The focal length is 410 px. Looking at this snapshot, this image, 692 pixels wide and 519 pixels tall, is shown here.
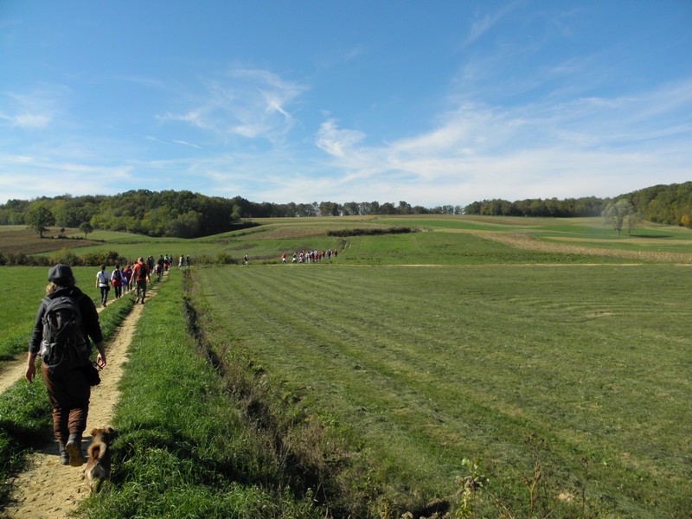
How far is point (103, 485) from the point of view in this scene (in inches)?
156

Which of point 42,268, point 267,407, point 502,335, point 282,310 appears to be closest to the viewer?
point 267,407

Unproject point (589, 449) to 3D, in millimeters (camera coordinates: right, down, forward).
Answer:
(3609, 2814, 6070)

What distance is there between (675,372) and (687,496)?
5666 mm

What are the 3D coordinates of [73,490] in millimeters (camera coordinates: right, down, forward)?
(-2743, 2326, 4117)

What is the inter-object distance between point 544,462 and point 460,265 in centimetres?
3993

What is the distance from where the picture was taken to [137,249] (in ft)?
225

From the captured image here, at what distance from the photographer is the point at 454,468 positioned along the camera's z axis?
18.3 ft

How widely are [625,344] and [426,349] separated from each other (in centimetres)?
599

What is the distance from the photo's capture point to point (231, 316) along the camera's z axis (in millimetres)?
16703

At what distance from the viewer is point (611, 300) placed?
1992cm

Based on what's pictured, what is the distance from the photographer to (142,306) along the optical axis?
60.0 ft

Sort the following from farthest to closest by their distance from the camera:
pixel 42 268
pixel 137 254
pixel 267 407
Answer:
pixel 137 254 > pixel 42 268 > pixel 267 407

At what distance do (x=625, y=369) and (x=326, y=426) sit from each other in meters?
7.53

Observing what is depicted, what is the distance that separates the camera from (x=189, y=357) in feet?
29.3

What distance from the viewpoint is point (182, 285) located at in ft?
95.2

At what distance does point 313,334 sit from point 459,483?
32.8ft

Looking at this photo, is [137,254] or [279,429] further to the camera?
[137,254]

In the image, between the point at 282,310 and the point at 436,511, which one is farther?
the point at 282,310

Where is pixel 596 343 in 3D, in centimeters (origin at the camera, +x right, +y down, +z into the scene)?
(742, 250, 1214)

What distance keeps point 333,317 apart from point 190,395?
9.69 meters

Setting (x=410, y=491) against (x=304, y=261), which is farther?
(x=304, y=261)

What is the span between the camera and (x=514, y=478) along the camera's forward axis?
5.32 metres
